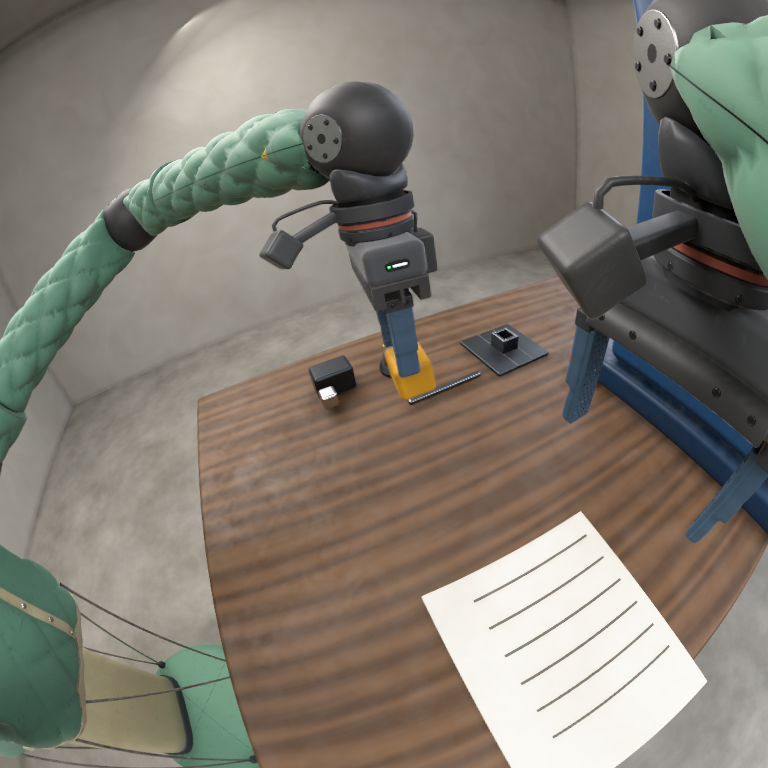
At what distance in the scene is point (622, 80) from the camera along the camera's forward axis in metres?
2.12

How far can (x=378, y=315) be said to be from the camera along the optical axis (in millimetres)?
363

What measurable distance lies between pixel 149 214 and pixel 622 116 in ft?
14.24

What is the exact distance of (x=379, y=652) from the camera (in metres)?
0.37

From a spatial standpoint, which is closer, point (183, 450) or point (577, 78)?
point (183, 450)

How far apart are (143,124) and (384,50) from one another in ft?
6.41

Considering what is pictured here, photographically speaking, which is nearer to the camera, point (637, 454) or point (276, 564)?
point (276, 564)

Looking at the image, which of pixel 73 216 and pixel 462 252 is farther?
pixel 462 252

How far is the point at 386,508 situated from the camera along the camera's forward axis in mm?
545

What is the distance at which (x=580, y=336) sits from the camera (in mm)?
189

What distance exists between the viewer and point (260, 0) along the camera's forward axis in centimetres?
139.7

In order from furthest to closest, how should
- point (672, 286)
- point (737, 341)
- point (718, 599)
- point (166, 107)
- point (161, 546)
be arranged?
1. point (166, 107)
2. point (161, 546)
3. point (718, 599)
4. point (672, 286)
5. point (737, 341)

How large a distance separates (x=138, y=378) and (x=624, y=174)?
5303 mm

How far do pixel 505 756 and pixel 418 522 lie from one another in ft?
1.22

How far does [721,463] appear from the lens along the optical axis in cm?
42.0

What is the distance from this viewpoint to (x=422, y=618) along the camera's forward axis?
39.9 centimetres

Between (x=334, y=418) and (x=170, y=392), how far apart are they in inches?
89.43

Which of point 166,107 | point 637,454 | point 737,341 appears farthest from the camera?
point 166,107

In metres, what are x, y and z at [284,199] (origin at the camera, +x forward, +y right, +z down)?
(2.469, -0.783, -1.451)

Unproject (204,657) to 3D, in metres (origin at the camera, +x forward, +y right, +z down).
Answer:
(0.818, -0.588, 0.896)

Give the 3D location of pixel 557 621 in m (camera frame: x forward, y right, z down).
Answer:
(0.356, 0.228, 0.312)

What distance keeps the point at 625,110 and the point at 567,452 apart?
409.9 cm

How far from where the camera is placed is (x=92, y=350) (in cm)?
235.7
